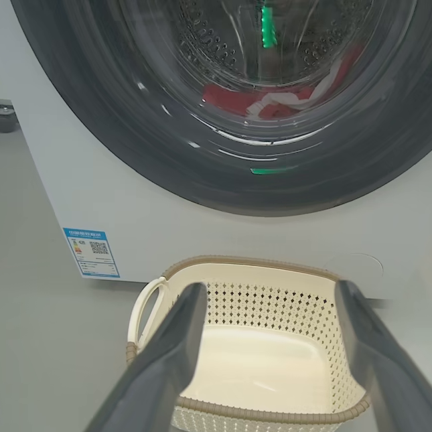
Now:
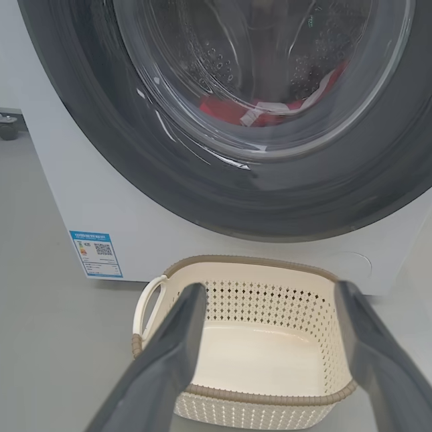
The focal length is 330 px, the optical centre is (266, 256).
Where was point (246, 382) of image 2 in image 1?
[249, 391]
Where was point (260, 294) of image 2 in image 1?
[265, 297]
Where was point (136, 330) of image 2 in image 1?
[131, 337]
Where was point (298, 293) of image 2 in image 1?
[305, 296]
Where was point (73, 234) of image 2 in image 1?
[67, 231]
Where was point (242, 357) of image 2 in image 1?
[244, 364]
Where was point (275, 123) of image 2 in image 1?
[284, 114]
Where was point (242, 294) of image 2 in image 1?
[245, 297]
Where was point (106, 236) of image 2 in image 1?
[102, 234]
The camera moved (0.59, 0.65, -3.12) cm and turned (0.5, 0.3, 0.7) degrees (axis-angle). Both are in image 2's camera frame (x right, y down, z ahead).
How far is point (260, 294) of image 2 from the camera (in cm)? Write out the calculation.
Match in image 1: (265, 297)
Lens distortion: small
With the camera's turn undone = (265, 297) rotated by (-0.5, -0.3, -0.7) degrees = (264, 300)
Shift in y = 300 - 294 = 6 px, too small to triangulate
Estimated depth ≈ 55.5 cm
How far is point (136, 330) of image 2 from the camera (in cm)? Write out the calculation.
Match in image 1: (131, 337)
Lens distortion: small
With the camera's turn undone = (131, 337) rotated by (-0.5, -0.3, -0.7) degrees = (130, 342)
Shift in y = 342 - 330 = 12 px
Pixels from centre = 342 - 256 = 86 px
Depth = (focal length * move down - pixels from centre * move ahead) / shift = (330 * 0.65 - 86 * (-3.12)) / 12 = (214.5 - (-268.32)) / 12 = 482.82 / 12 = 40.2 cm
